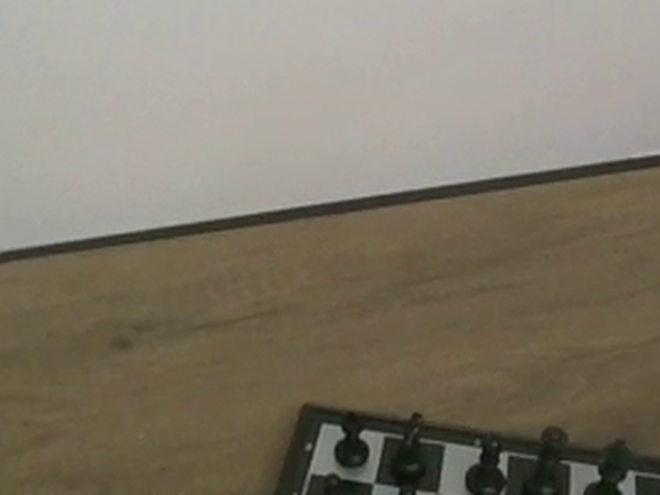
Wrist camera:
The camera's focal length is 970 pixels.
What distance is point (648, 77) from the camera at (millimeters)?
Point (648, 77) sits about 719 millimetres away.
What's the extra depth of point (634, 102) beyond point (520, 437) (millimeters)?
Roughly 217 millimetres farther from the camera.
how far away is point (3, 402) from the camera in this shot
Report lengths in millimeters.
The depth is 530 millimetres.
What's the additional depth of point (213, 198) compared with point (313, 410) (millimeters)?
I'd say 172 millimetres.
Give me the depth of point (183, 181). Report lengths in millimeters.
665 millimetres or so.
